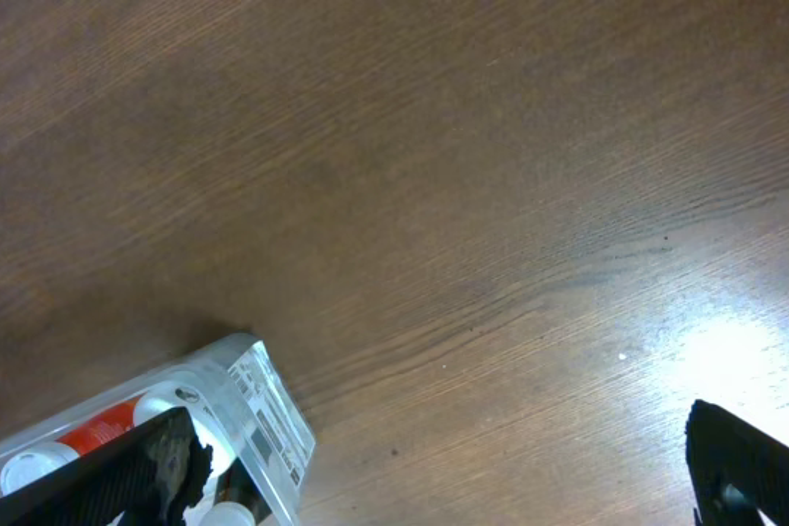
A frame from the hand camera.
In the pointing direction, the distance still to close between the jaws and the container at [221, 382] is 14.9 cm.
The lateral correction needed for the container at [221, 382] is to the left.
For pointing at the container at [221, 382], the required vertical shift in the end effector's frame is down.
